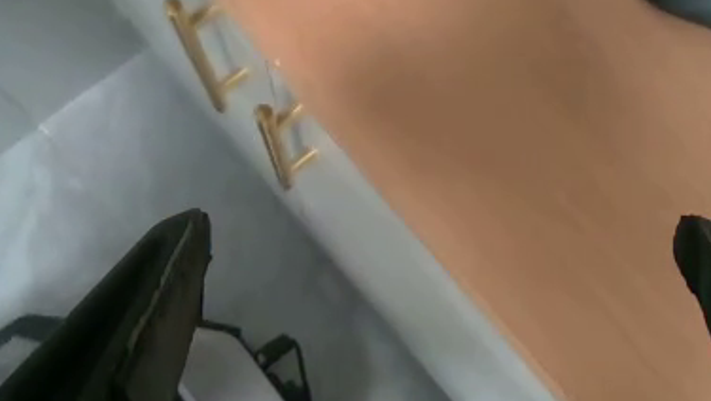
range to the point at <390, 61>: 28.5 centimetres.
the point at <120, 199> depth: 103.2 centimetres.
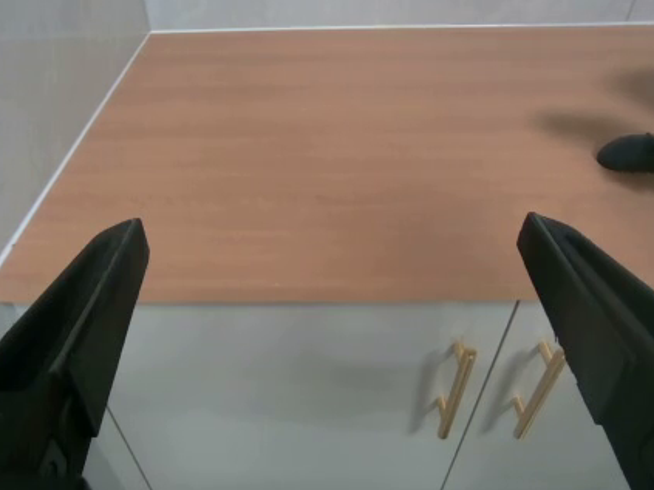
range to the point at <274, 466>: 63.8 centimetres.
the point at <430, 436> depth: 60.2 centimetres.
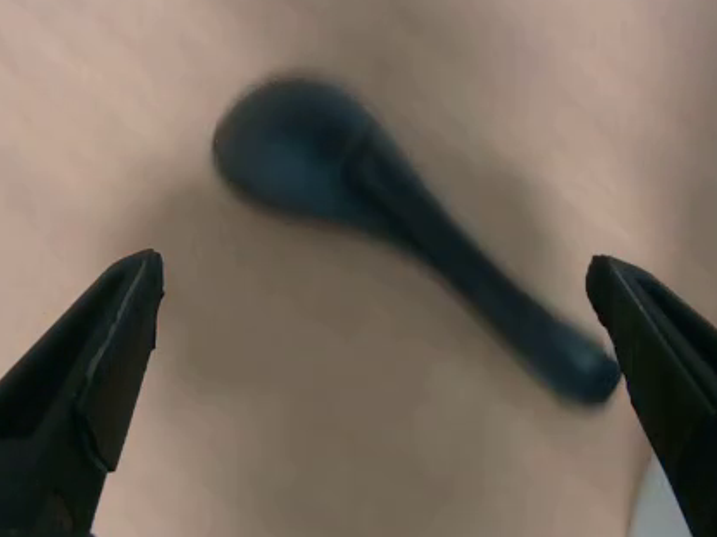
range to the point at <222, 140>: 17.7 centimetres.
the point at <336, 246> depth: 18.0 centimetres.
